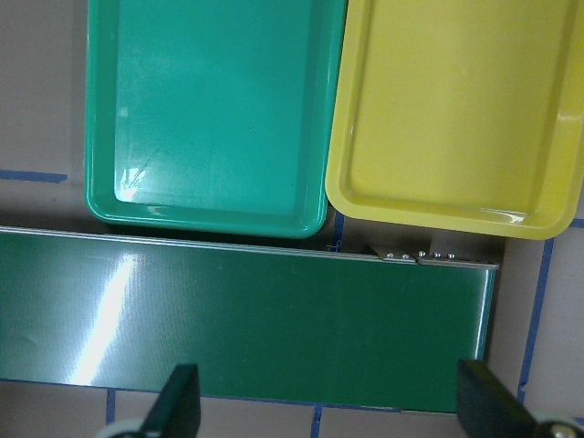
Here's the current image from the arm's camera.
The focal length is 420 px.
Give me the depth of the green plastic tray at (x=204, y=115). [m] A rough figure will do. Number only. 0.45
